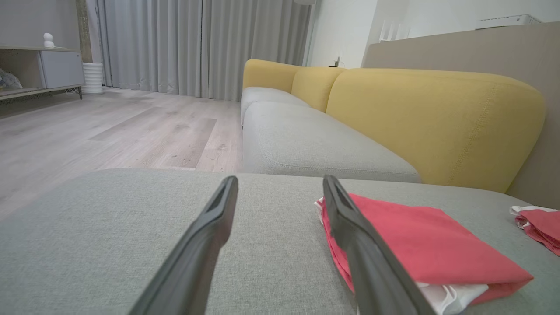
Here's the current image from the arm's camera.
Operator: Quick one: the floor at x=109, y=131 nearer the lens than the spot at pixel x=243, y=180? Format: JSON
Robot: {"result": false}
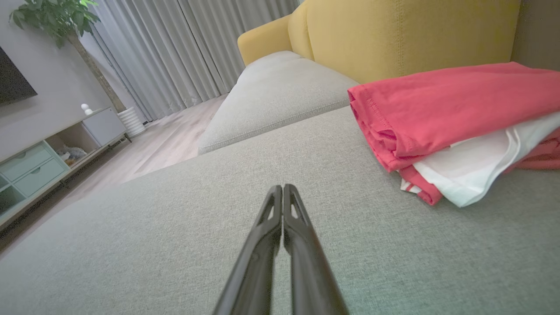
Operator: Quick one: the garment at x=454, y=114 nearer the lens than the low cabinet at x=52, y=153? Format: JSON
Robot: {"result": true}
